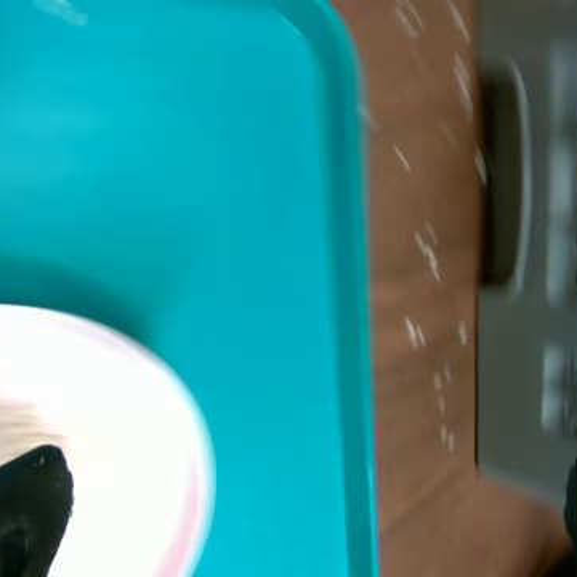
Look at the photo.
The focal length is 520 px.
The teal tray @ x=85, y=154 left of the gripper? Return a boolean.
true
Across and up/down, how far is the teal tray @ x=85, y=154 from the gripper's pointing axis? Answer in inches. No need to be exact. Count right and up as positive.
[-4, 1]
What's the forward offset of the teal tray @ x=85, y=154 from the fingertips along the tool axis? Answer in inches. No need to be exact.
6
